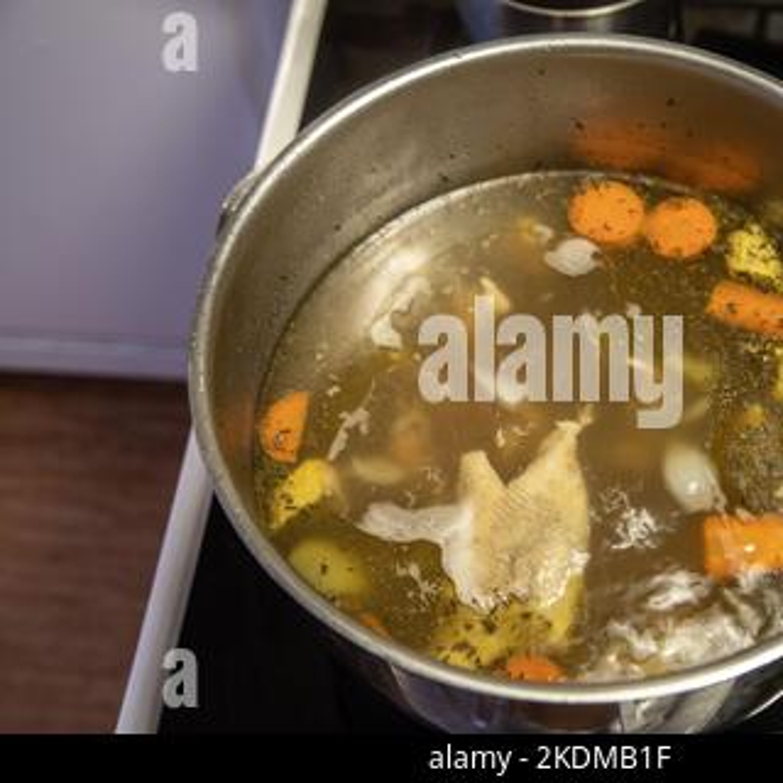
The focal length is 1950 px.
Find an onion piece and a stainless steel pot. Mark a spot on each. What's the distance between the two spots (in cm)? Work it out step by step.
Onion piece: at (691, 478), depth ≈ 72.4 cm
Stainless steel pot: at (595, 130), depth ≈ 78.3 cm
Gap in the image plane ≈ 14.1 cm
Depth gap = 78.3 - 72.4 = 5.9 cm
Straight-line distance = √(gap in the image plane² + depth gap²) = √(14.1² + 5.9²) = 15.3 cm
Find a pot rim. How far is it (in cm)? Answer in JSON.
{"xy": [622, 686], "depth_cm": 59.2}
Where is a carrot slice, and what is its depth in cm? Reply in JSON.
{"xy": [779, 544], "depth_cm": 70.9}
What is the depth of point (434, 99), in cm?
74.5
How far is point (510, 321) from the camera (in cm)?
76.9
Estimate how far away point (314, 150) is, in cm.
71.7
